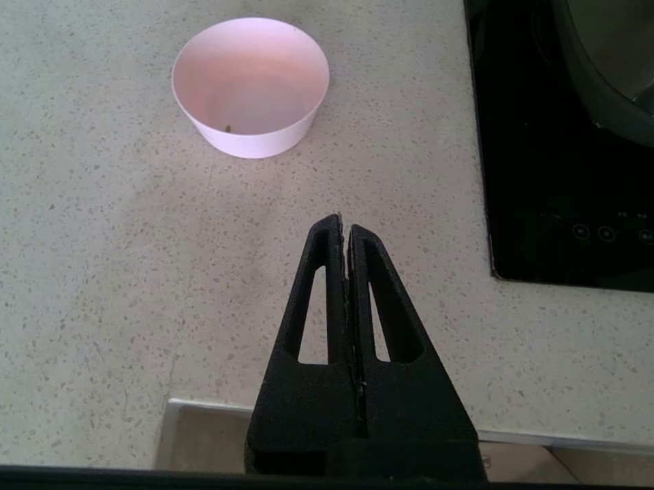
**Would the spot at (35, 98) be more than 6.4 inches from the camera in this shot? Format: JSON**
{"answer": true}

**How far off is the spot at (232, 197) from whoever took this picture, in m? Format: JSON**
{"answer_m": 0.320}

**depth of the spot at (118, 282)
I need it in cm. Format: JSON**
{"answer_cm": 28.6}

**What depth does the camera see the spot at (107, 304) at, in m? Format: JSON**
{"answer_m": 0.279}

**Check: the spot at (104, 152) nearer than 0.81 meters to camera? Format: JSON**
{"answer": true}

